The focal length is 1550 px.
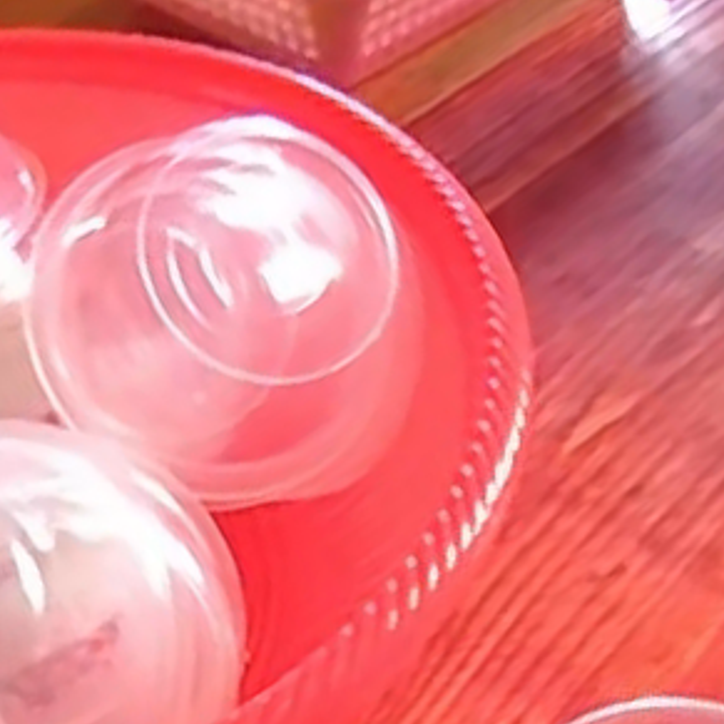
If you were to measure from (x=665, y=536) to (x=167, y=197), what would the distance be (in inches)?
8.48

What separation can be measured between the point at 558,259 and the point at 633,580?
0.180m

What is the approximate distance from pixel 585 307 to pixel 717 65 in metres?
0.227

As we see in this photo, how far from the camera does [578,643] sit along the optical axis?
0.522 m

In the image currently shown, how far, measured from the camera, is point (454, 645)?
52.1 cm

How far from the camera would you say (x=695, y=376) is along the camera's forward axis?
2.032ft

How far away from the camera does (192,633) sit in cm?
44.1

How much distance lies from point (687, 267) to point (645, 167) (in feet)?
0.256

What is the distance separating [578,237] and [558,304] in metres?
0.052

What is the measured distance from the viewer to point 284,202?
539 millimetres

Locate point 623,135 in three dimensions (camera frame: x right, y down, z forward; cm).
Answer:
(12.8, -11.1, 75.5)

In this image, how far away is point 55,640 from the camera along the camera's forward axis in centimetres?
41.9

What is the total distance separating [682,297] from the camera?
0.657 metres

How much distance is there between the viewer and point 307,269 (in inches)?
20.97

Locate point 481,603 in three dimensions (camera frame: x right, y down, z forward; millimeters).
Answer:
(40, 81, 534)

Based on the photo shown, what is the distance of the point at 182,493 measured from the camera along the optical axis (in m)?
0.470

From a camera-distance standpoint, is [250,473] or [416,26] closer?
[250,473]

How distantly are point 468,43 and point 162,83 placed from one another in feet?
0.907

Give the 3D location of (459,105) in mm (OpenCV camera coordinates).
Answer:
(49, -128, 768)
